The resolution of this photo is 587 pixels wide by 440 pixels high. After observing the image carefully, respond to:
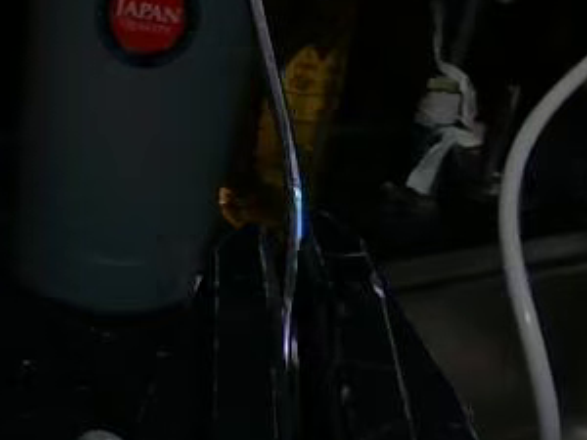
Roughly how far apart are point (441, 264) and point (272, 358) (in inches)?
21.31

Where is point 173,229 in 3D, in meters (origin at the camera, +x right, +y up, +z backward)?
(-0.061, -0.005, -0.407)

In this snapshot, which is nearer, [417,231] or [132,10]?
[132,10]

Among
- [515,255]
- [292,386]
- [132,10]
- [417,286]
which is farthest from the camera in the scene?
[417,286]

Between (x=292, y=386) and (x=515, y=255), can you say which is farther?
(x=515, y=255)

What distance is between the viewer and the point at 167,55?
352 mm

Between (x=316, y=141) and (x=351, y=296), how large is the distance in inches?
17.23

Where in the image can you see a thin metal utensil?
(257,8)

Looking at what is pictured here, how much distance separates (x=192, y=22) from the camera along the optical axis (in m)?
0.350

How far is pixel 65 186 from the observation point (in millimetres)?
378

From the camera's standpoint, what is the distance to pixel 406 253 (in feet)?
1.957

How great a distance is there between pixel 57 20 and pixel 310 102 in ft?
0.637

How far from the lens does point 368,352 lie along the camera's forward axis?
0.080m

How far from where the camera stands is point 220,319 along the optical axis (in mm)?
84

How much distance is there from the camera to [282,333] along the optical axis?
8.5cm

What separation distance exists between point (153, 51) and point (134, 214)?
8.4 centimetres

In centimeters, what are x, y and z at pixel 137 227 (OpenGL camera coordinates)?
(-7.7, -0.4, -39.3)

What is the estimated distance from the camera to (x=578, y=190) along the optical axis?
30.29 inches
